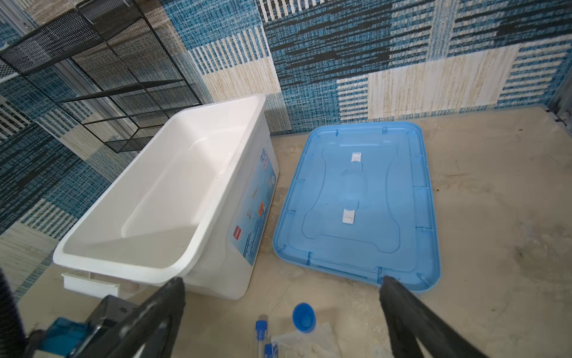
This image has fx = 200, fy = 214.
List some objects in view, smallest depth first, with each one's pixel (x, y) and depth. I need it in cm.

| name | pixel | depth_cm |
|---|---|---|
| blue plastic lid | [304, 317] | 14.6 |
| clear plastic bag | [321, 342] | 26.2 |
| blue plastic lid | [261, 326] | 28.4 |
| blue plastic lid | [358, 205] | 36.3 |
| white plastic storage bin | [193, 205] | 47.1 |

